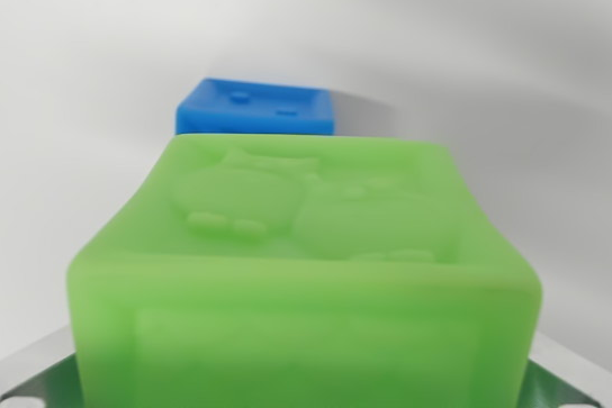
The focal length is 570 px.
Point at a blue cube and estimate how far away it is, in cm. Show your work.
Location: (221, 105)
Edges: (179, 106), (331, 107)
Size in pixels = √((331 - 179)² + (107 - 106)²) = 152 px
Actual size ≈ 5.7 cm
Depth = focal length × actual size / size in pixels = 570 × 5.7 / 152 = 21.4 cm
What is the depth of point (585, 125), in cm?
24.5
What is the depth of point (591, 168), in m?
0.25
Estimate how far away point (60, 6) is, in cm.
23.1
